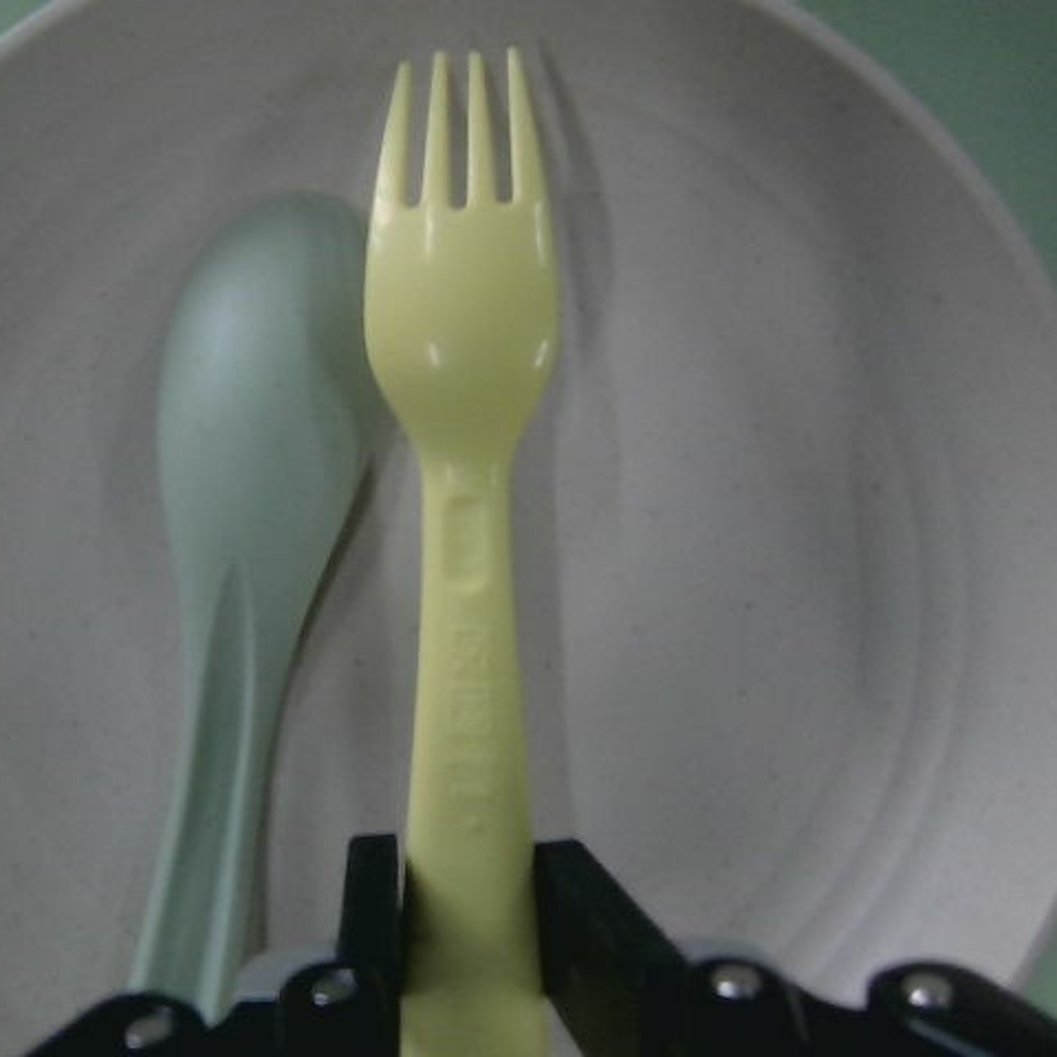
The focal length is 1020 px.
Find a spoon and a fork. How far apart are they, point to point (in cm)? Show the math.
Spoon: pixel (269, 397), depth ~ 14.9 cm
Fork: pixel (461, 274), depth ~ 14.8 cm
Offset in the image plane ~ 3.3 cm
Depth offset = 14.9 - 14.8 = 0.1 cm
Straight-line distance = sqrt(offset in the image plane**2 + depth offset**2) = sqrt(3.3**2 + 0.1**2) = 3.3 cm
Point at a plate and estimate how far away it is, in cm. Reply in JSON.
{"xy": [807, 472], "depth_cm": 16.3}
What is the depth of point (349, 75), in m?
0.156
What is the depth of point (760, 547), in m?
0.164
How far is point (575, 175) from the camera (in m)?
0.160
